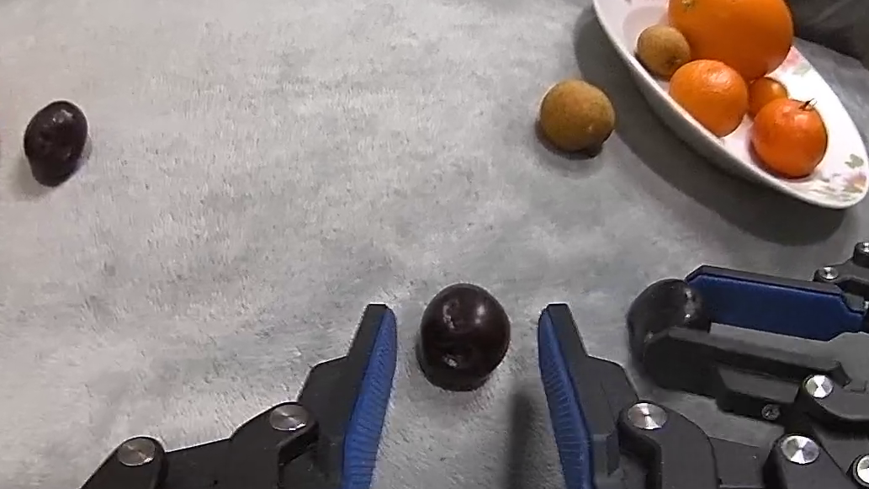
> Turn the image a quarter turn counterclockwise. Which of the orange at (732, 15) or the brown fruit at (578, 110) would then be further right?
the brown fruit
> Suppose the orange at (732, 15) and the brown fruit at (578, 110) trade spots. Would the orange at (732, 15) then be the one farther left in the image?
yes
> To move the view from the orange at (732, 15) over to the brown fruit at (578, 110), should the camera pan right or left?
left
